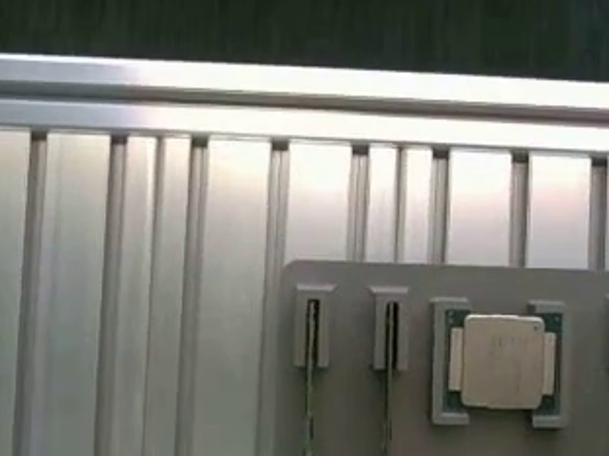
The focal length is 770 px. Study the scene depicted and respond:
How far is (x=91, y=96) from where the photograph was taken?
0.394 m

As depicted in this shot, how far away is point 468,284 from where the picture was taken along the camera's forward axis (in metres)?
0.370

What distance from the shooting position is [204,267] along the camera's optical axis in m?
0.380

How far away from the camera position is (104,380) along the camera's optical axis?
14.72 inches

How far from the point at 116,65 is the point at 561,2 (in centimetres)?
105.2

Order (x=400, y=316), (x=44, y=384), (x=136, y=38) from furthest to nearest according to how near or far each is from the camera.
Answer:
(x=136, y=38), (x=44, y=384), (x=400, y=316)

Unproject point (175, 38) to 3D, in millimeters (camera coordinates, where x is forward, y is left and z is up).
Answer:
(1249, 204, 299)

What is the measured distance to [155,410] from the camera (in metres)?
0.372

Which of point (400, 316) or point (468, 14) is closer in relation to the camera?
point (400, 316)

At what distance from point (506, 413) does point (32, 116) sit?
0.273m

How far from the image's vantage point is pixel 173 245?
381mm

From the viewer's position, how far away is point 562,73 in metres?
1.249

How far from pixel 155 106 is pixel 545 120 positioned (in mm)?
195

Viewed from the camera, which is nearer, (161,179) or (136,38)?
(161,179)

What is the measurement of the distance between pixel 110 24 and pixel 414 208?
39.03 inches

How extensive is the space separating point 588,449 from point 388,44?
97.8cm

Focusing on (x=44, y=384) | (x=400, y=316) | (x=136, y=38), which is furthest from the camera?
(x=136, y=38)

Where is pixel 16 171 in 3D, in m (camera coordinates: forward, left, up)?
(0.386, 0.142, 0.027)

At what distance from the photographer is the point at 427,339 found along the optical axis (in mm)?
364

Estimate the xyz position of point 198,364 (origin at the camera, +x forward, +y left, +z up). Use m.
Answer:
(0.374, 0.051, -0.067)

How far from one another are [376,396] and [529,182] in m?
0.130

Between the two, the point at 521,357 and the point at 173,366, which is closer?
the point at 521,357

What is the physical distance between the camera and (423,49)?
125.1 cm
